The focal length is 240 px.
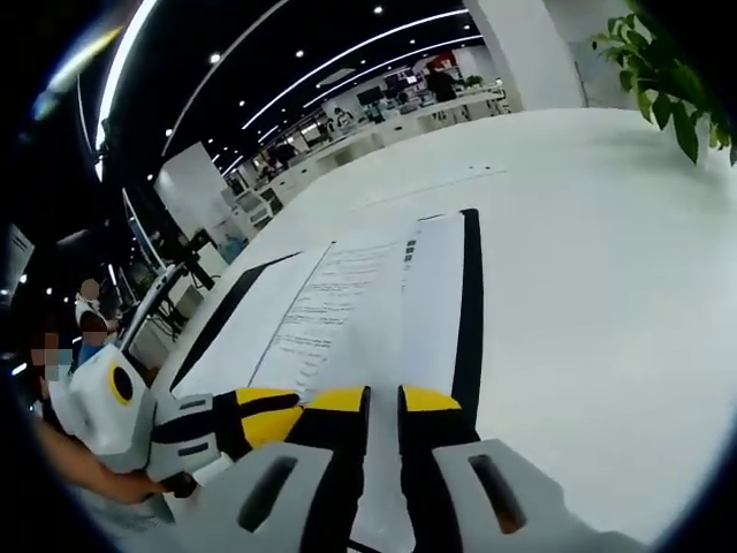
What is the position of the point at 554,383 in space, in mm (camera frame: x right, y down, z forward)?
(97, 55, 100)

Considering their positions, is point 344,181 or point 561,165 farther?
point 344,181

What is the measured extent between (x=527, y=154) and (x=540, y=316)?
33.5cm

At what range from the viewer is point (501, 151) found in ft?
1.200

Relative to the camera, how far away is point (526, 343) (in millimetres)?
126

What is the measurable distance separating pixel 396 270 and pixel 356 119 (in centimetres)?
602.7

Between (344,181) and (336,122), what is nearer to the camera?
(344,181)

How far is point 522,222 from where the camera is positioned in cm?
20.5

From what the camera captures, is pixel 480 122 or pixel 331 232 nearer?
pixel 331 232

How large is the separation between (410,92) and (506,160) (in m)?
4.517

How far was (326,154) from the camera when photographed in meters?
2.342

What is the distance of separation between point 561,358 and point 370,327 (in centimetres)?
13.6

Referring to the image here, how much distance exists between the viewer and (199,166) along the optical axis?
3.422m

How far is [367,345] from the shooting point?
171 mm

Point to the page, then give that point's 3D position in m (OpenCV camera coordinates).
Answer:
(347, 300), at (-0.029, 0.016, 0.223)

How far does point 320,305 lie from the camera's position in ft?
0.771

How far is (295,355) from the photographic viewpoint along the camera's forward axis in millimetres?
199

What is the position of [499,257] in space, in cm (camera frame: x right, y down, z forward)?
(10.3, -2.2, 18.8)
